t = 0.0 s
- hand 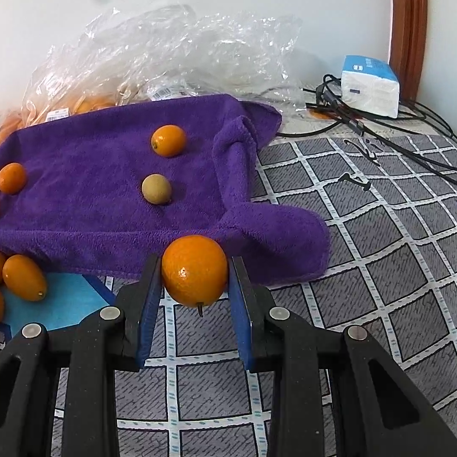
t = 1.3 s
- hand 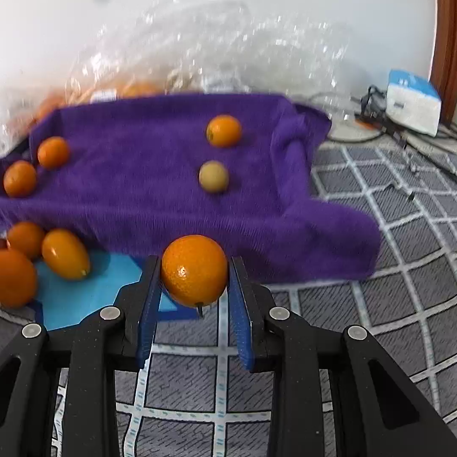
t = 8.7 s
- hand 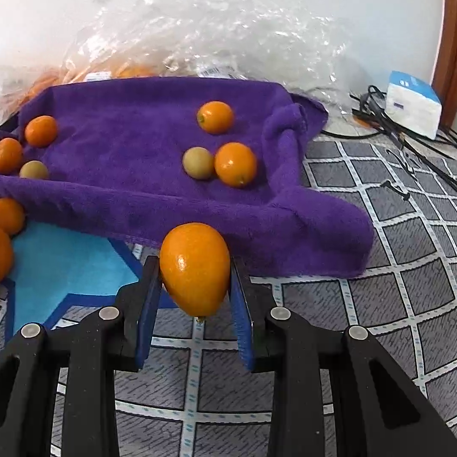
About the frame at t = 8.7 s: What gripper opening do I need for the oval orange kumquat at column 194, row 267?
~30 mm
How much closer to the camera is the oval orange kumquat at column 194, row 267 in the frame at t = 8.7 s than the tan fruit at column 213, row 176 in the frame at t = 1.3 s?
97 mm
